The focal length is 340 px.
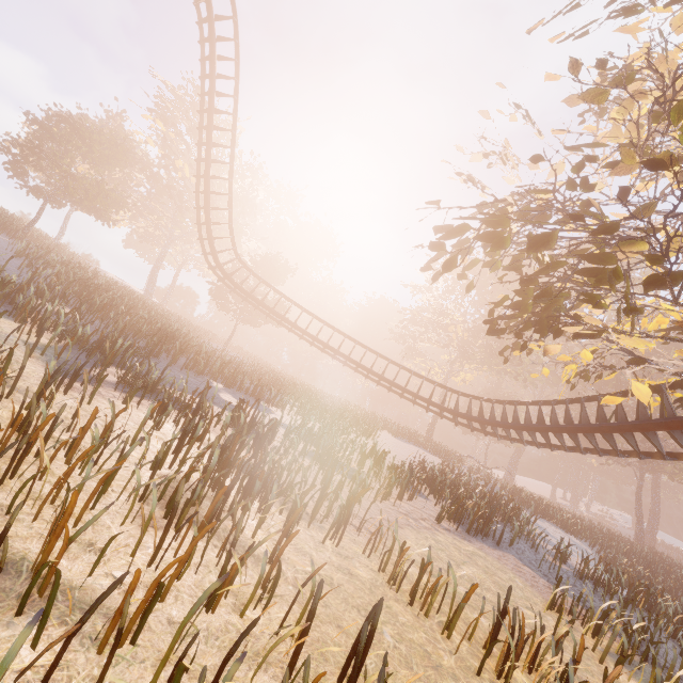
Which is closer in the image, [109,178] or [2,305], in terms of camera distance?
[2,305]

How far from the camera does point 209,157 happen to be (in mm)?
19844

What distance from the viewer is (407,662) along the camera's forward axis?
194 inches

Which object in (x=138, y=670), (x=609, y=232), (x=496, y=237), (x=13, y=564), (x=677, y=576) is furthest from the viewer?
(x=677, y=576)

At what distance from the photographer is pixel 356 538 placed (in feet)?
26.3

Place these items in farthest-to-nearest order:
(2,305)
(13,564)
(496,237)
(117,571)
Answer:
(2,305) → (496,237) → (117,571) → (13,564)

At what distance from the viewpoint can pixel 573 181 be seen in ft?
24.3

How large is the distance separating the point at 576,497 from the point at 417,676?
8552 centimetres

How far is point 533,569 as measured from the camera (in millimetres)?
12062

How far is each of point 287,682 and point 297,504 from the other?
452 cm

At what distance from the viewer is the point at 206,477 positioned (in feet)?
20.4

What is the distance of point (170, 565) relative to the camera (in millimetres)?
3273

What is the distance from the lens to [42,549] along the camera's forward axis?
11.9 feet

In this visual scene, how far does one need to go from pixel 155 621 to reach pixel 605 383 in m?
51.1

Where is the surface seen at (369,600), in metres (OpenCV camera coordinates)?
(0.49, 4.50, 5.94)

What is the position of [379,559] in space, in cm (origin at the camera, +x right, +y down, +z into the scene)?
(83, 481, 752)

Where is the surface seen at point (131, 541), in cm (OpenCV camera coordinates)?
(-287, 274, 468)

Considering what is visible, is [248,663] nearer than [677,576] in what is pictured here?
Yes

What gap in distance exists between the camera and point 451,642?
5.89 m

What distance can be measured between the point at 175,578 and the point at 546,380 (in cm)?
5397

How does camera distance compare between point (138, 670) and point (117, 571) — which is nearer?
point (138, 670)

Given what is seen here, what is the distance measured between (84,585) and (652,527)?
64.6 metres

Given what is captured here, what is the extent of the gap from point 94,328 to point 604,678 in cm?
1848
